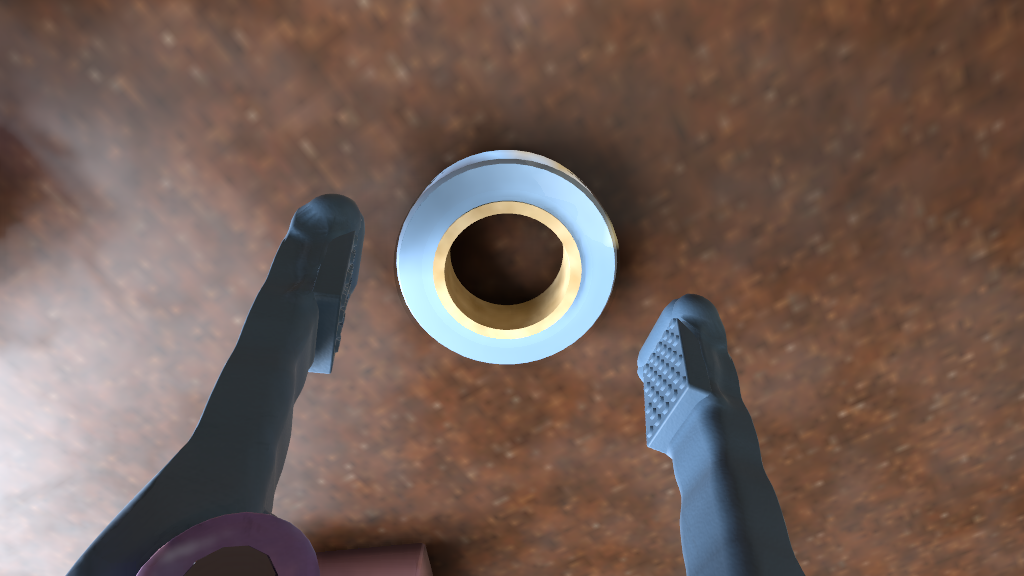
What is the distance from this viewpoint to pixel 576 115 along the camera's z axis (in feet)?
0.47

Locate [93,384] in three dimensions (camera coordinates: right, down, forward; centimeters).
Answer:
(-15.8, 3.6, 17.9)

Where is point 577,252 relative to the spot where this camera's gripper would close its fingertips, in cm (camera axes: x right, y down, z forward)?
(1.9, -1.1, 0.6)

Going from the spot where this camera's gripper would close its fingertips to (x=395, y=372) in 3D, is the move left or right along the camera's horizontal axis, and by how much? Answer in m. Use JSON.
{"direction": "left", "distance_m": 0.044}

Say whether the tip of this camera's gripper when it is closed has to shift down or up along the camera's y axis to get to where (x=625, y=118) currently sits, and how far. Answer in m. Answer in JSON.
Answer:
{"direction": "up", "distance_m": 0.052}

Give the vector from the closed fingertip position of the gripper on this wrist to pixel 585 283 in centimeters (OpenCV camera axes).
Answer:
(2.3, -0.2, 1.2)

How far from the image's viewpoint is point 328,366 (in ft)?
0.34

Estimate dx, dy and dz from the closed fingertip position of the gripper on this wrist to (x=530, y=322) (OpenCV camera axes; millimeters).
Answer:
(6, 10, 18)

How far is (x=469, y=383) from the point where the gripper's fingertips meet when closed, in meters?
0.06

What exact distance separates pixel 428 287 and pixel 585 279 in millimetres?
49

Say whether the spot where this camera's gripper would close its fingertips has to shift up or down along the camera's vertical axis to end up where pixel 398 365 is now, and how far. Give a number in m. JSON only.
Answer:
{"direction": "down", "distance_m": 0.028}

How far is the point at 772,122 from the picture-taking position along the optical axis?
0.14 m

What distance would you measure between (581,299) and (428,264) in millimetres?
49

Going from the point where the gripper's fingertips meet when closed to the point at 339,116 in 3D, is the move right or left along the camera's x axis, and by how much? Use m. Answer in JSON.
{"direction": "left", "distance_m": 0.052}

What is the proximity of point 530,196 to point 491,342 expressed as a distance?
50 mm

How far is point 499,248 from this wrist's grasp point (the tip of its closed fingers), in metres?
0.03

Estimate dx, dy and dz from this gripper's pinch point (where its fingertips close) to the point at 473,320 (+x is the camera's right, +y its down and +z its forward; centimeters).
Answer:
(-1.2, 1.0, 1.5)

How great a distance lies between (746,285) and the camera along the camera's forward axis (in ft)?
0.55

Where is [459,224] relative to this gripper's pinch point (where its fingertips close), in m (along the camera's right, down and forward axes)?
(-0.015, -0.019, 0.002)

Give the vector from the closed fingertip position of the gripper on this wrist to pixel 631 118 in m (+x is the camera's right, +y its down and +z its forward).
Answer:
(0.036, -0.052, 0.008)
